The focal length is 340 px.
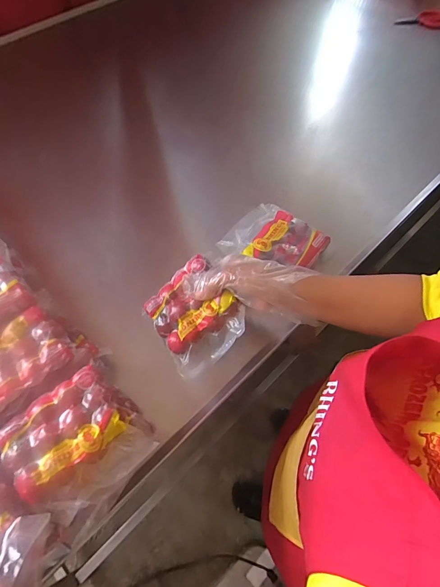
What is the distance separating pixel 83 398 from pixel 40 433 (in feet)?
0.169

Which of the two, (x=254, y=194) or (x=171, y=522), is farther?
(x=254, y=194)

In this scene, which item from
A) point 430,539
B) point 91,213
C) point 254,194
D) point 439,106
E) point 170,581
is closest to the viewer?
point 430,539

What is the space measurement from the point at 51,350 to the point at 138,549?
949 mm

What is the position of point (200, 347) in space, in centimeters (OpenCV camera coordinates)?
(-2.6, 7.4, 46.7)

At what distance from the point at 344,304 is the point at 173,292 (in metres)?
0.228

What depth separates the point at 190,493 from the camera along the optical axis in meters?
1.114

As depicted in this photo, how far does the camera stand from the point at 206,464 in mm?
1151

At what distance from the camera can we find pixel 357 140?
138.2cm

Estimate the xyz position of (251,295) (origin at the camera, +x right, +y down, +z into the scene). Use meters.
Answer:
(0.039, 0.003, 0.419)

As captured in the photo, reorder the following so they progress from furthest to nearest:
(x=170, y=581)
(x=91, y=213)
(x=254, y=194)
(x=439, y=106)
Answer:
(x=254, y=194)
(x=439, y=106)
(x=170, y=581)
(x=91, y=213)

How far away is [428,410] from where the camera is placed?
24.1 cm

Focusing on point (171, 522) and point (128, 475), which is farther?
point (171, 522)

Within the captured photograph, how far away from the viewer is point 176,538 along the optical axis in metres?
1.052

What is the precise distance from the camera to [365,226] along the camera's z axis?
1.691m

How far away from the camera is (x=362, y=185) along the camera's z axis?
1.520 m

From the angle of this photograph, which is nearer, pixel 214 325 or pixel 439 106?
pixel 214 325

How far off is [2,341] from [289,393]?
3.653 feet

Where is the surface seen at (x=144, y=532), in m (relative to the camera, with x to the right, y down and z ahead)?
(-0.233, 0.741, 1.049)

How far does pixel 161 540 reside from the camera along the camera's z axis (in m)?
1.042

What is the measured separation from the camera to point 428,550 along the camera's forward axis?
17.3cm

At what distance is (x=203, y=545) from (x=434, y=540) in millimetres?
1102

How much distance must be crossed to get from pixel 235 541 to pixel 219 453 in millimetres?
252
